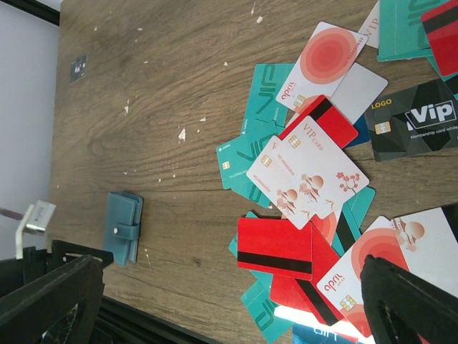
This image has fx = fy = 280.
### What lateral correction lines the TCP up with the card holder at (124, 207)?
left 16.6 centimetres

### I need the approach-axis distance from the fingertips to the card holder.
~29.7 centimetres

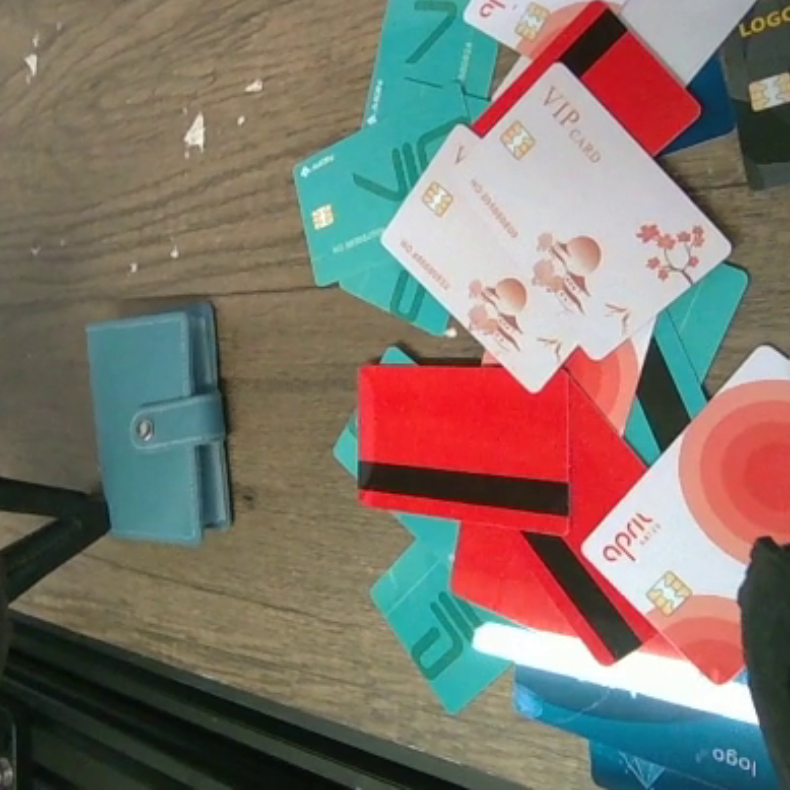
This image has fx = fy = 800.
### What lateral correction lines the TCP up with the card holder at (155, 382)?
left 10.0 centimetres

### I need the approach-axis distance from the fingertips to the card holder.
~24.1 centimetres

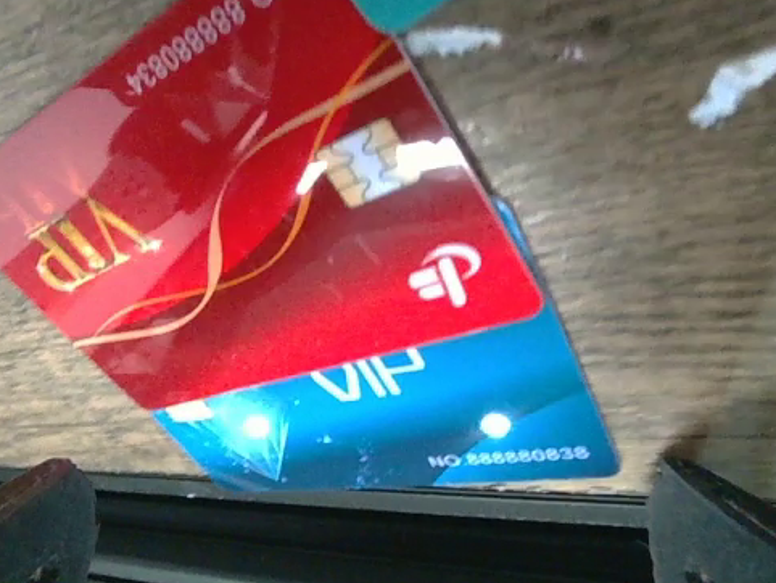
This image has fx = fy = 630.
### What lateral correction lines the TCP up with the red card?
left 1.7 centimetres

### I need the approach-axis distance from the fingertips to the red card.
~0.9 centimetres

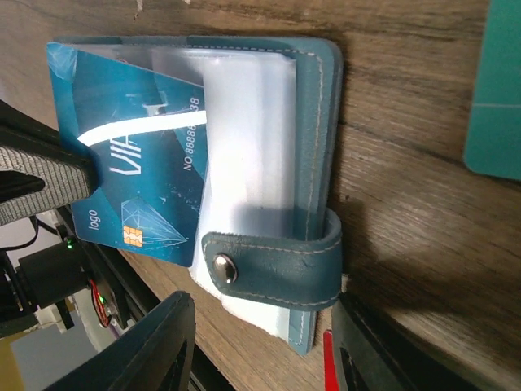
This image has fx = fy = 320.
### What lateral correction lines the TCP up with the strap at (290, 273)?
right 0.7 centimetres

